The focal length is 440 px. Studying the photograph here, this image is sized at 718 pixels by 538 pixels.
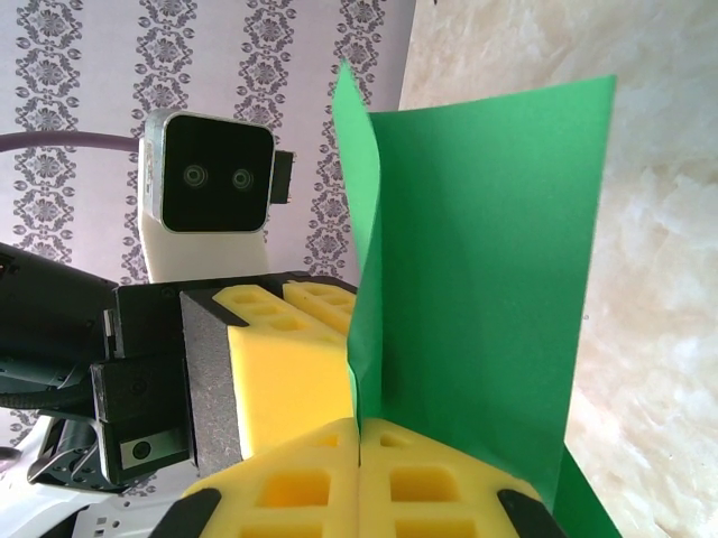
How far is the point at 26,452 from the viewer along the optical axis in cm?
28.4

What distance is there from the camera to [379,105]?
0.681 m

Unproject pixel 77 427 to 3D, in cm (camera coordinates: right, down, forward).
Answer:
(-15.3, 8.4, 23.7)

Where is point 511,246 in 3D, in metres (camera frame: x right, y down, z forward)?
(0.028, -0.005, 0.083)

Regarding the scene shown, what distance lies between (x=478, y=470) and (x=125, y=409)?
0.386 ft

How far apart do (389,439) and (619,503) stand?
253 mm

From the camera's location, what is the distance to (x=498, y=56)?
0.425 metres

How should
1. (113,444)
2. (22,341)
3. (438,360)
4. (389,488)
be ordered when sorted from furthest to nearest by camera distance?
(22,341), (113,444), (438,360), (389,488)

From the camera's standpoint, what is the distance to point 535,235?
0.079 meters

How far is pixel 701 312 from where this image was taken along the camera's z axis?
0.739 ft

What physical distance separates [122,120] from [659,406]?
26.42 inches

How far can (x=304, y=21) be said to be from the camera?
2.052 ft

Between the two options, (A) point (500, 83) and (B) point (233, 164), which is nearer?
(B) point (233, 164)

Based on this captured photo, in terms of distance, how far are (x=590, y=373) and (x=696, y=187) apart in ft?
0.417

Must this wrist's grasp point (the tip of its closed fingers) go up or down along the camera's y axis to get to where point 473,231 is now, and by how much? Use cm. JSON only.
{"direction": "up", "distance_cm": 4.4}

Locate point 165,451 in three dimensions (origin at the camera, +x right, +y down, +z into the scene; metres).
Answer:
(-0.066, 0.060, 0.149)

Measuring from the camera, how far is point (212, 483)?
6.5 centimetres

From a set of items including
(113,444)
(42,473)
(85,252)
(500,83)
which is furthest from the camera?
(85,252)

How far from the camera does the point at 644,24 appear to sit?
0.903ft

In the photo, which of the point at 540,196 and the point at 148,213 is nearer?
the point at 540,196

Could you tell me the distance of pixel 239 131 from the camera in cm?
15.3

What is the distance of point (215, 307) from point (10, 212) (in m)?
0.633

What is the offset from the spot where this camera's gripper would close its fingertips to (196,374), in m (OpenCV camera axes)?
(-0.051, -0.004, 0.043)

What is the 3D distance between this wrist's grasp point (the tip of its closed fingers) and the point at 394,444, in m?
0.016

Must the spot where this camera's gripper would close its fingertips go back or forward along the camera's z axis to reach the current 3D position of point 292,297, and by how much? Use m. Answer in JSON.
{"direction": "forward", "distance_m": 0.059}

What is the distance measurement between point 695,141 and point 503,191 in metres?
0.229

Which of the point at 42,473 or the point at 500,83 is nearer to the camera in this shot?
the point at 42,473
